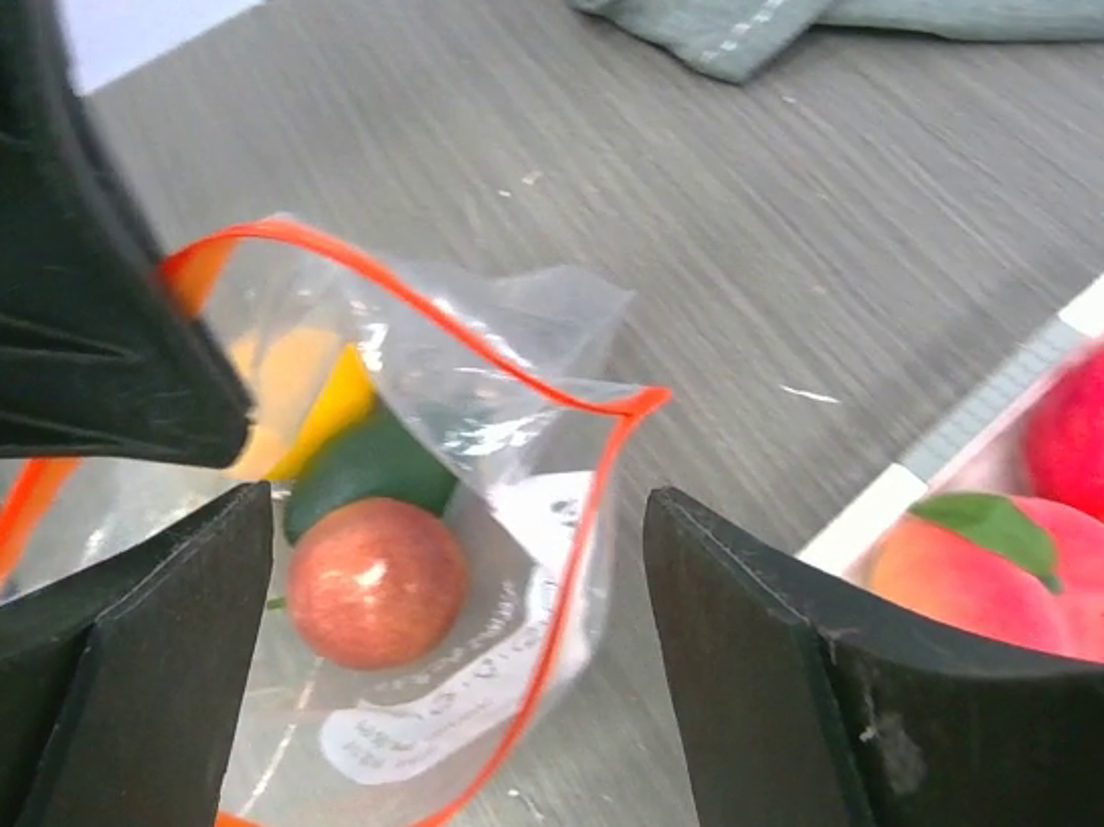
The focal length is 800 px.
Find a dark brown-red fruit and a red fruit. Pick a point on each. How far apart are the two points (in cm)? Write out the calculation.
Dark brown-red fruit: pixel (381, 571), depth ≈ 25.8 cm
Red fruit: pixel (1072, 447), depth ≈ 27.4 cm
Offset in the image plane ≈ 24.2 cm
Depth offset = 27.4 − 25.8 = 1.6 cm
Straight-line distance = √(offset in the image plane² + depth offset²) = √(24.2² + 1.6²) = 24.3 cm
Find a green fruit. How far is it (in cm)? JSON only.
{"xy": [371, 460], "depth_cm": 32.2}
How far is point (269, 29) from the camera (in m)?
0.525
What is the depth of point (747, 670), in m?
0.096
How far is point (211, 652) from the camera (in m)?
0.117
